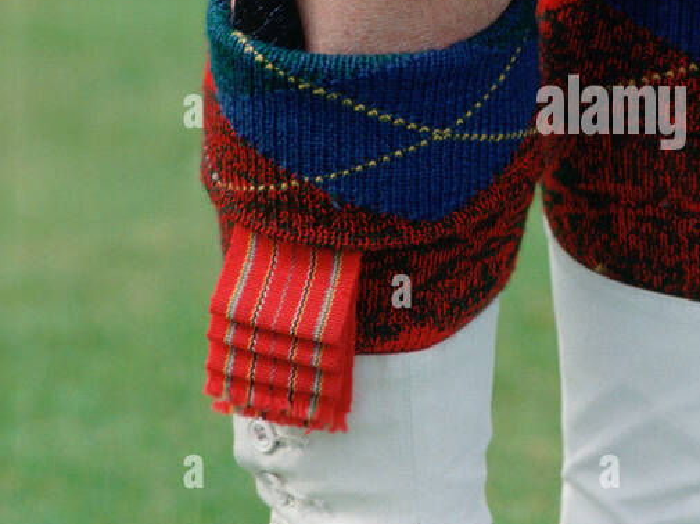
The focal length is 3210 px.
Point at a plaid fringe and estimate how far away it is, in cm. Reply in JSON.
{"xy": [283, 332], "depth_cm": 141.0}
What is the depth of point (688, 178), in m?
1.525
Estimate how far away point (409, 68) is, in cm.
139.6
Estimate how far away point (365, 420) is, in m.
1.440
